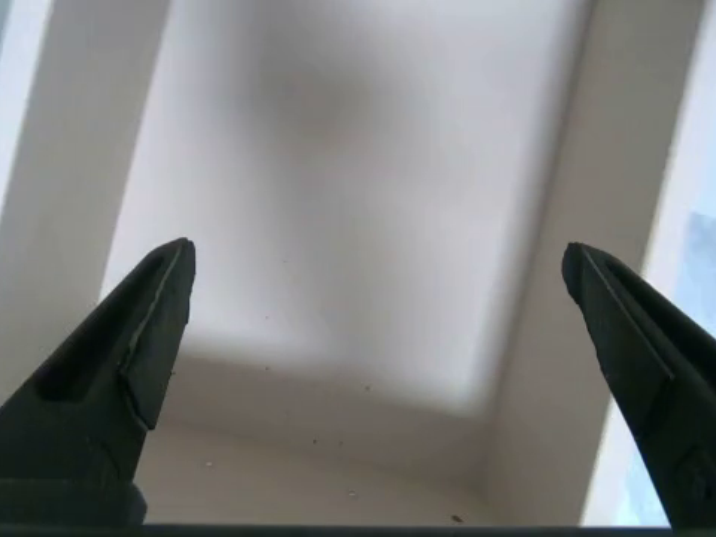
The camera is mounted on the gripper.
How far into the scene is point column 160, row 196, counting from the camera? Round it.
0.37 m
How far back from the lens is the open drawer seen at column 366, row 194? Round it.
0.39 m
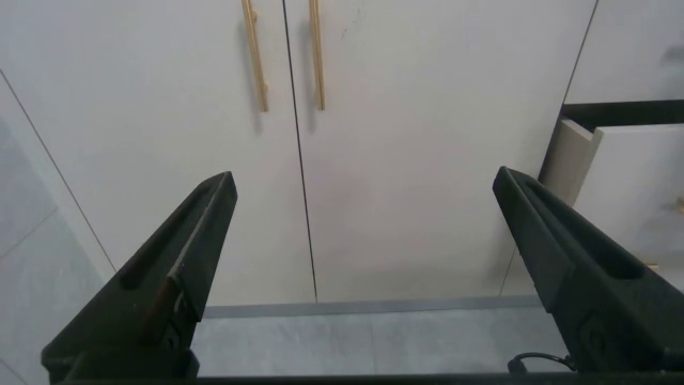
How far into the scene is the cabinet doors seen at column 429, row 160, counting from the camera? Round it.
0.56 m
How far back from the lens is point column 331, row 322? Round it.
0.82 m
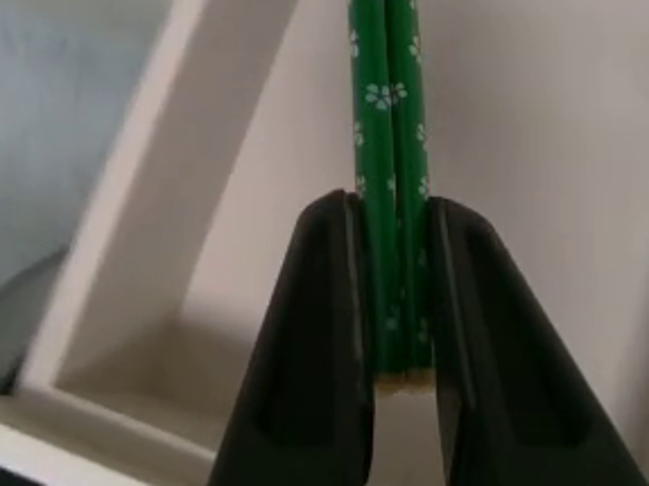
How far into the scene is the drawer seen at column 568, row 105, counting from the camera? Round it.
0.51 m
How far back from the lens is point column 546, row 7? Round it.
0.52 m
